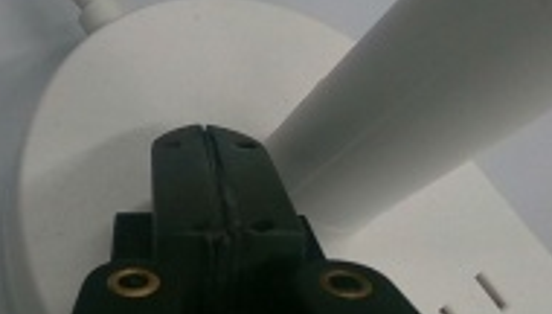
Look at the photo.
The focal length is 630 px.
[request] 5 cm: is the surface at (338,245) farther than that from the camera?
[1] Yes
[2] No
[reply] 1
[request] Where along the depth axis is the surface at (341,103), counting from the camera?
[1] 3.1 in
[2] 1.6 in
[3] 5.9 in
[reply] 1
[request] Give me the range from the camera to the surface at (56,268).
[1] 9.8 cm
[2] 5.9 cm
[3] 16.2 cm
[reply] 1
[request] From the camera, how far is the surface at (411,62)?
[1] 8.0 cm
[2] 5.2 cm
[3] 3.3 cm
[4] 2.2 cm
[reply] 1
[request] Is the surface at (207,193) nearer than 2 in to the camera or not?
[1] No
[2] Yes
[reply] 1
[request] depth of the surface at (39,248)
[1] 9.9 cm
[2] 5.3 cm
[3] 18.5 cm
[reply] 1
